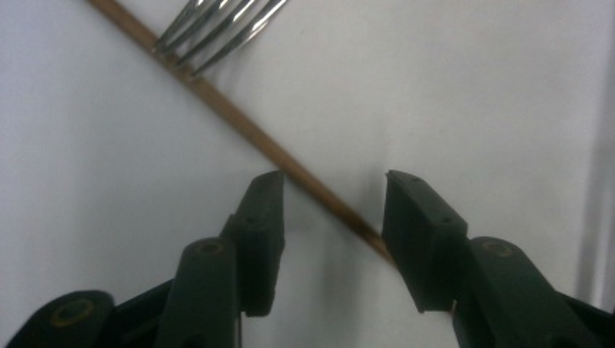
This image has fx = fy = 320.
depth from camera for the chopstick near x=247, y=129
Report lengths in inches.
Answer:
Close to 4.2 inches.
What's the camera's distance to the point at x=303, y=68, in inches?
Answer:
About 4.3 inches.
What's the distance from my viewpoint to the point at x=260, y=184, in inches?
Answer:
It's roughly 3.4 inches from the lens.
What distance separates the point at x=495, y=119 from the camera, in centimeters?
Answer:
It's 11.6 centimeters away.
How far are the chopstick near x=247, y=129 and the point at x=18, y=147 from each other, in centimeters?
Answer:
roughly 7.4 centimeters
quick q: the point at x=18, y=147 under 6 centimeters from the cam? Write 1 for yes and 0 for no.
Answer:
0
